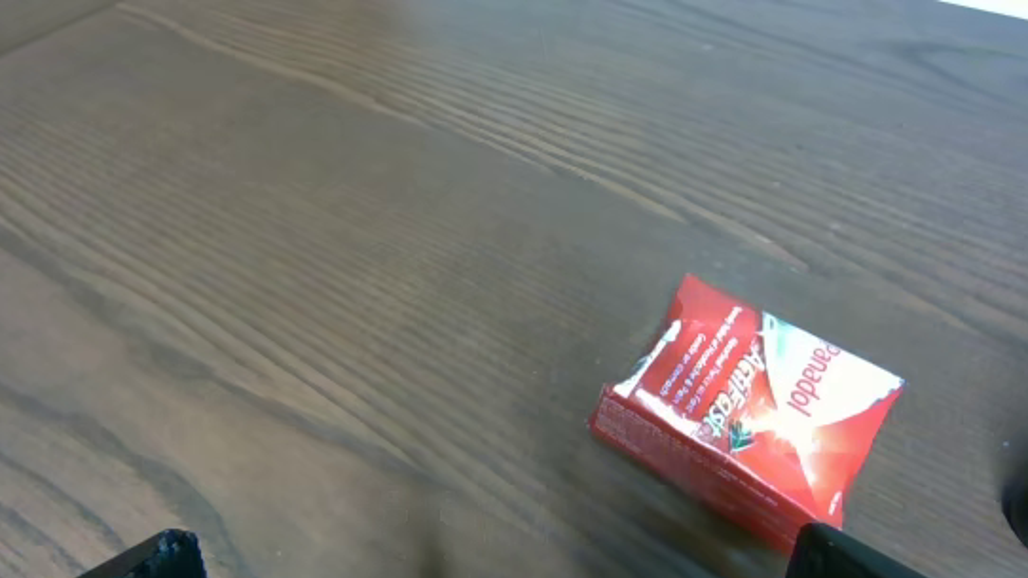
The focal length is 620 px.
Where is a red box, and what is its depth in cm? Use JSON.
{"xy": [746, 410], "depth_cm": 20.3}
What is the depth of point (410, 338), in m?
0.264
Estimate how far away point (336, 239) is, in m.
0.300
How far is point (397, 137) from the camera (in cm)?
35.2
